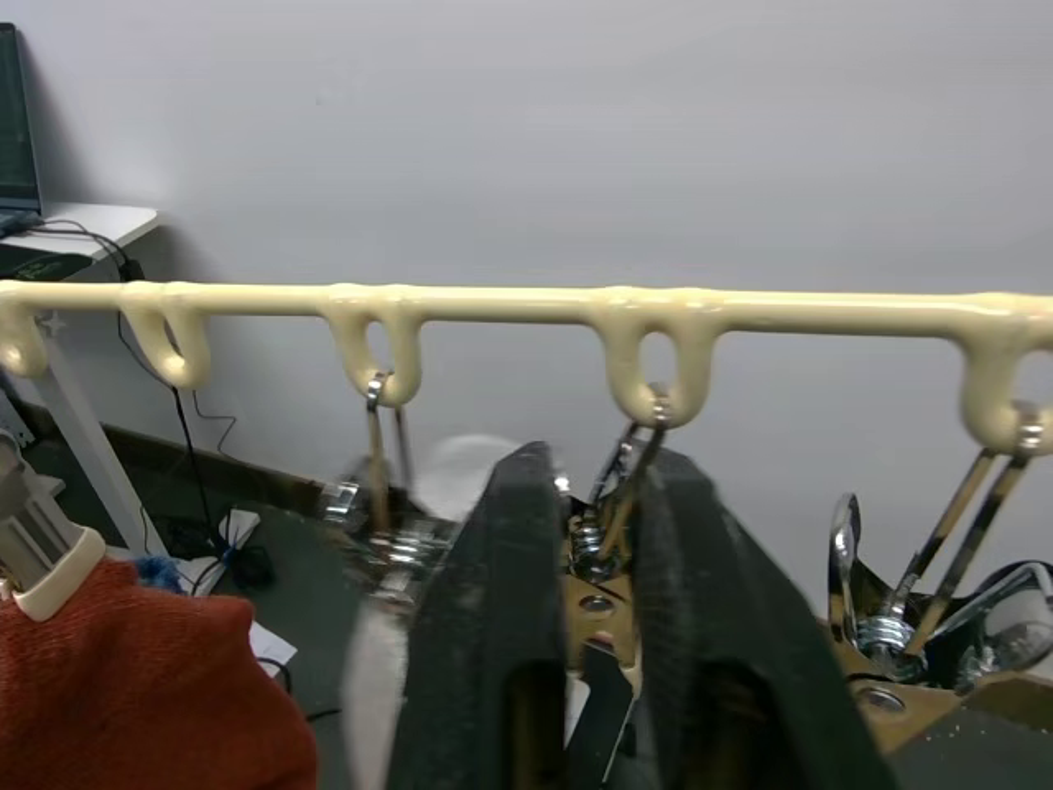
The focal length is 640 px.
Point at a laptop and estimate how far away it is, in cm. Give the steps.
Pixel: (20, 188)
Edge pixels: (20, 58), (20, 231)
Size in the image = 231 - 58 = 173 px
Physical size: about 23.0 cm
Depth = focal length * physical size / size in the image = 640 * 23.0 / 173 = 85.1 cm
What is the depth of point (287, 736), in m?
0.18
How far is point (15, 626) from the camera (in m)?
0.13
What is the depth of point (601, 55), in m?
0.62
